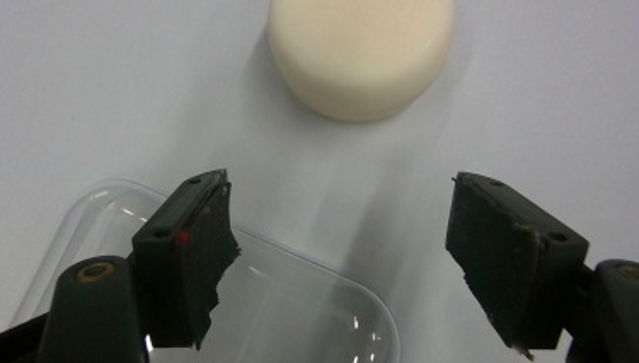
Between the spot at column 387, row 145 and the spot at column 84, row 11, the one that lies farther from the camera is the spot at column 84, row 11.
From the spot at column 234, row 33 to the spot at column 84, row 11 it is 7.9 centimeters.
In camera coordinates, the spot at column 416, row 273 has a depth of 14.4 centimeters.
As far as I can tell, the spot at column 457, row 305 is 14.1 centimeters from the camera.
In the real scene, the spot at column 477, row 150 and the spot at column 457, row 305 are separated by 6.1 centimeters, point to point.
The spot at column 477, row 150 appears at a camera distance of 15.1 centimeters.
Measured from the camera, the spot at column 28, row 145 is 16.7 centimeters away.
